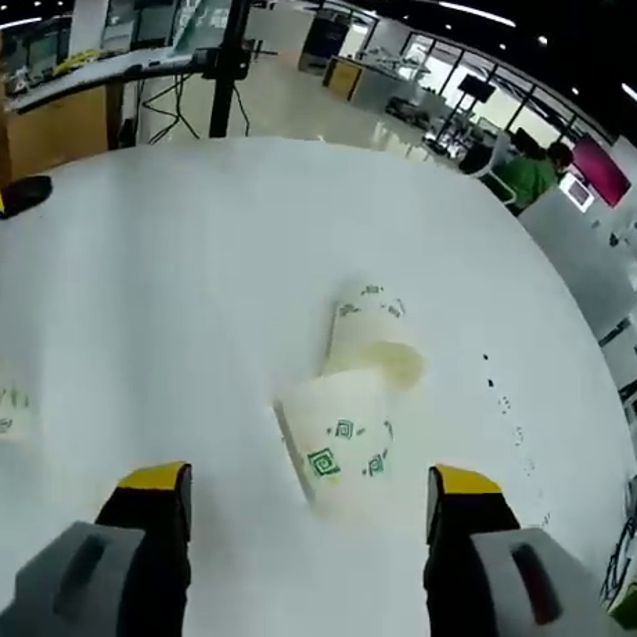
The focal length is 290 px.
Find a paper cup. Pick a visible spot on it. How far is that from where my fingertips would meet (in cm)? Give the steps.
Where the fingertips would meet: at (331, 447), depth ≈ 12.8 cm
Paper cup: at (369, 338), depth ≈ 18.9 cm
Ahead = object depth - fingertip depth = 18.9 - 12.8 = 6.1 cm
Right of the fingertips ≈ 2.9 cm
Down from the fingertips ≈ -4.9 cm
Total distance = √(ahead² + right² + down²) = √(6.1² + 2.9² + (-4.9)²) = 8.3 cm
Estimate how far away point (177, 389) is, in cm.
19.6
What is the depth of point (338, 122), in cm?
268.0
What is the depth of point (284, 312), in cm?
25.9
